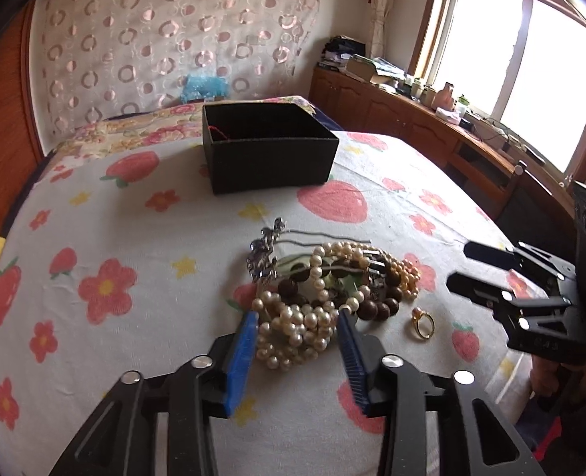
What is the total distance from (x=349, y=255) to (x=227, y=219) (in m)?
0.110

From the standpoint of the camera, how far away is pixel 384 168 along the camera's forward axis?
335 mm

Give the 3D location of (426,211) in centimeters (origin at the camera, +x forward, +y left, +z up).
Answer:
(27.6, -16.7, 3.6)

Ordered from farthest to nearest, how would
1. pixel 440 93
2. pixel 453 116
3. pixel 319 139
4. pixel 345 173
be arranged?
pixel 440 93 > pixel 453 116 > pixel 345 173 > pixel 319 139

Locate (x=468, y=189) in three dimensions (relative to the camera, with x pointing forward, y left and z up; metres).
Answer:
(1.277, -1.132, 0.332)

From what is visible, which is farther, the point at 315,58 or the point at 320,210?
the point at 315,58

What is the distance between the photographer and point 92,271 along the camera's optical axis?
0.485 ft

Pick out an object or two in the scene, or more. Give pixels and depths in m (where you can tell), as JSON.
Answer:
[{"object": "white pearl strand", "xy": [298, 330]}, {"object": "black box", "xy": [268, 152], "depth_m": 0.215}, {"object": "gold ring", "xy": [423, 324]}, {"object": "silver hairpin", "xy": [264, 258], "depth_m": 0.164}]

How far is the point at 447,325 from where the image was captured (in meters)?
0.166

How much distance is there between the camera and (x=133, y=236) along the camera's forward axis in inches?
7.04

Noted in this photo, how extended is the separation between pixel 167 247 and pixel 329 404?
16.2 cm

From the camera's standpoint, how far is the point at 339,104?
5.805 feet

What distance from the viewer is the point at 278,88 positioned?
188.1cm

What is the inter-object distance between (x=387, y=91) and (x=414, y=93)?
27.4 cm

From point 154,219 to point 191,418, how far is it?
0.619 feet

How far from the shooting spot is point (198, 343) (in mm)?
132

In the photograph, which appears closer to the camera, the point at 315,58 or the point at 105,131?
the point at 105,131

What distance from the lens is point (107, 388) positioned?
0.095 m
